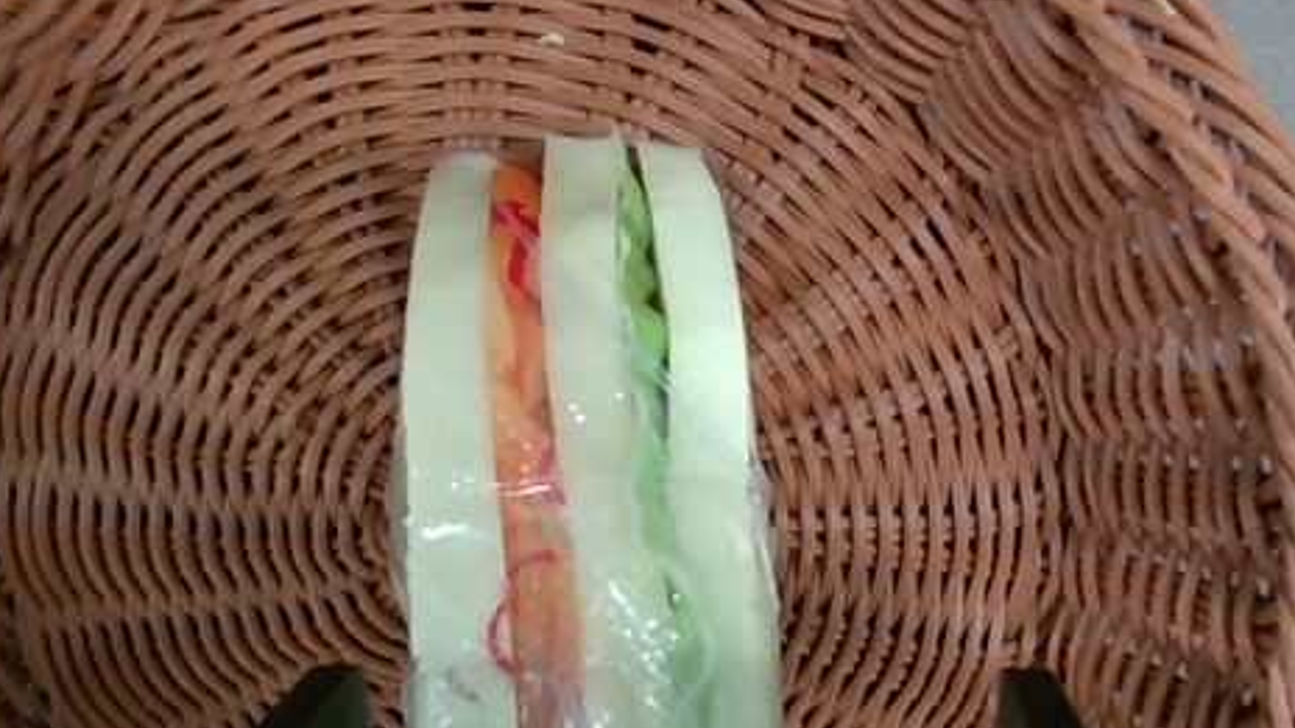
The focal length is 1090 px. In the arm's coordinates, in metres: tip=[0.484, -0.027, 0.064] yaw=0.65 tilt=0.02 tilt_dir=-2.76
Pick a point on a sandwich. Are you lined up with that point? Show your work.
Sandwich: pixel (607, 578)
Where the gripper would land: (692, 687)
Error right in the picture: about -0.010 m
Error up in the picture: about 0.023 m
Picture right, in the arm's axes = (cos(yaw), sin(yaw)) = (cos(0.65), sin(0.65)) = (0.796, 0.605)
Picture up, in the arm's axes = (-sin(yaw), cos(yaw)) = (-0.605, 0.796)
Move = error right * picture right + error up * picture up = -0.010 * (0.796, 0.605) + 0.023 * (-0.605, 0.796) = (-0.022, 0.012) m
Goal = tip + move = (0.484, -0.027) + (-0.022, 0.012) = (0.462, -0.015) m
Distance to move = sqrt((-0.022)^2 + 0.012^2) = 0.025 m
Lined up (within 0.02 m)? 0.025 >= 0.02, so no
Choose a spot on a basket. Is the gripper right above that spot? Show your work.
Basket: pixel (1045, 216)
Where the gripper would land: (692, 687)
Error right in the picture: about 0.060 m
Error up in the picture: about 0.069 m
Picture right, in the arm's axes = (cos(yaw), sin(yaw)) = (cos(0.65), sin(0.65)) = (0.796, 0.605)
Picture up, in the arm's axes = (-sin(yaw), cos(yaw)) = (-0.605, 0.796)
Move = error right * picture right + error up * picture up = 0.060 * (0.796, 0.605) + 0.069 * (-0.605, 0.796) = (0.006, 0.091) m
Goal = tip + move = (0.484, -0.027) + (0.006, 0.091) = (0.490, 0.064) m
Distance to move = sqrt(0.006^2 + 0.091^2) = 0.091 m
Lined up (within 0.02 m)? 0.091 >= 0.02, so no
